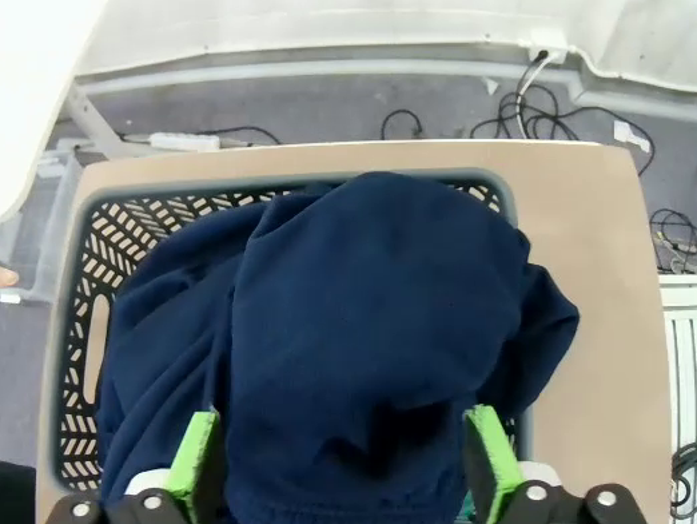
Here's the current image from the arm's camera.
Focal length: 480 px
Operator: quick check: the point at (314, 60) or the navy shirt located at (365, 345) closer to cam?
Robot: The closer one is the navy shirt located at (365, 345).
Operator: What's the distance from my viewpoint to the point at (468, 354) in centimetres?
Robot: Approximately 16.6cm.
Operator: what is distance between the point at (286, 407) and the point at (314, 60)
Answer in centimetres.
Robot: I get 166.6cm.
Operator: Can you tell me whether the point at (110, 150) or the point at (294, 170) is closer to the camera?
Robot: It looks like the point at (294, 170) is nearer.
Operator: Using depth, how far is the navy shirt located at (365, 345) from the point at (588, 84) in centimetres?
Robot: Close to 168.4cm.
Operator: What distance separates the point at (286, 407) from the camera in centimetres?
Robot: About 15.4cm from the camera.
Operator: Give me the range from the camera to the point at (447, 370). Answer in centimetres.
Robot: The camera is 16.1cm from the point at (447, 370).
